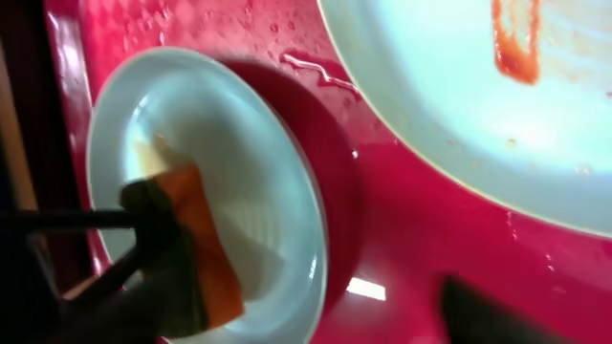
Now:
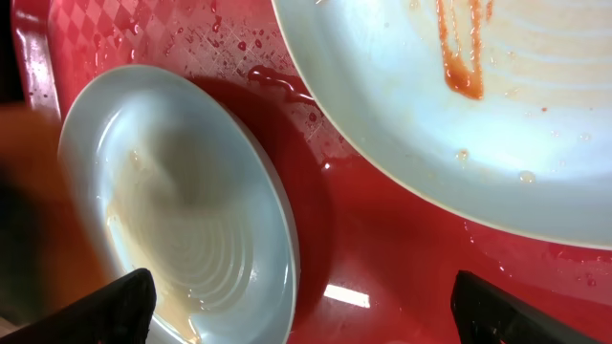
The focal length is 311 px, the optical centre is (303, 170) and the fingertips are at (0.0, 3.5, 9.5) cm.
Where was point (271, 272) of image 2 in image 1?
[296, 264]
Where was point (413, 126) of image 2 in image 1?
[456, 111]
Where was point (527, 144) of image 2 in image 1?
[585, 133]
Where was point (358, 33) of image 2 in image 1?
[400, 11]
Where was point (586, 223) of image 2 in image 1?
out of view
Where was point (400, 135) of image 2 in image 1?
[441, 120]
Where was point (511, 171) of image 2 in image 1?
[564, 161]
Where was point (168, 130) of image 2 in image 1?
[195, 113]
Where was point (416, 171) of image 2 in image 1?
[458, 159]
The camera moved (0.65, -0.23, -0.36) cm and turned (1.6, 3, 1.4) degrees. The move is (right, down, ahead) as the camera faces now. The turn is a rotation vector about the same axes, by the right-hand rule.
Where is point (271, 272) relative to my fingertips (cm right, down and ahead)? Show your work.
Same point in image 1: (296, 264)
Lens distortion: small, but the shift is too small to rely on once the turn is undone
Depth by eye ≈ 16.3 cm
Right of the camera = (x − centre x) × depth ÷ focal length = (271 − 303) × 16.3 ÷ 311 = -1.7 cm
Down from the camera = (y − centre y) × depth ÷ focal length = (272 − 170) × 16.3 ÷ 311 = 5.3 cm
Offset = (right, down, depth) − fingertips = (-1.7, 5.3, 16.3) − (0.0, 3.5, 9.5) = (-1.7, 1.8, 6.8) cm
Between the fingers? no
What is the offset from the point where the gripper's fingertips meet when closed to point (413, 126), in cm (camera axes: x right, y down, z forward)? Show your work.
Same point in image 1: (456, 111)
Lens distortion: small
Without the rotation = (456, 111) rotated by (-1.6, -3, -1.4) degrees = (434, 118)
Parallax in x = 434 − 413 = 21 px
Pixels from centre = 434 − 303 = 131 px
Depth = (focal length × move right − pixels from centre × move ahead) ÷ parallax = (311 × 0.65 − 131 × (-0.36)) ÷ 21 = (202.15 − (-47.16)) ÷ 21 = 249.31 ÷ 21 = 11.9 cm
Right of the camera = (x − centre x) × depth ÷ focal length = (413 − 303) × 11.9 ÷ 311 = 4.2 cm
Down from the camera = (y − centre y) × depth ÷ focal length = (126 − 170) × 11.9 ÷ 311 = -1.7 cm
Offset = (right, down, depth) − fingertips = (4.2, -1.7, 11.9) − (0.0, 3.5, 9.5) = (4.2, -5.2, 2.4) cm
Between the fingers? no
